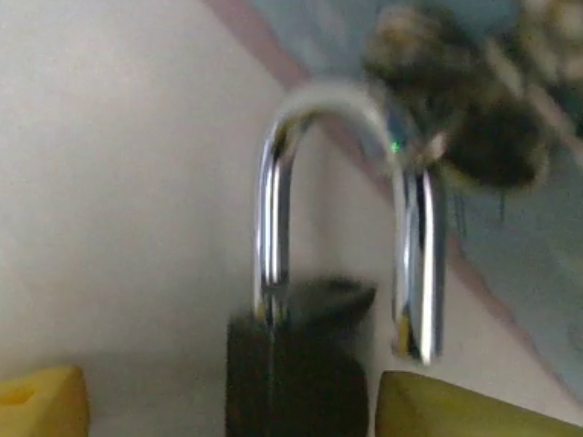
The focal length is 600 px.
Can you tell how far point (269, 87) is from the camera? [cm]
10
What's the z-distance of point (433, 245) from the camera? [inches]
3
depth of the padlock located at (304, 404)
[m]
0.09
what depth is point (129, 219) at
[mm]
94
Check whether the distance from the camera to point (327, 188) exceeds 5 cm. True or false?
True
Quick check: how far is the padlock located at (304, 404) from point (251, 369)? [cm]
1
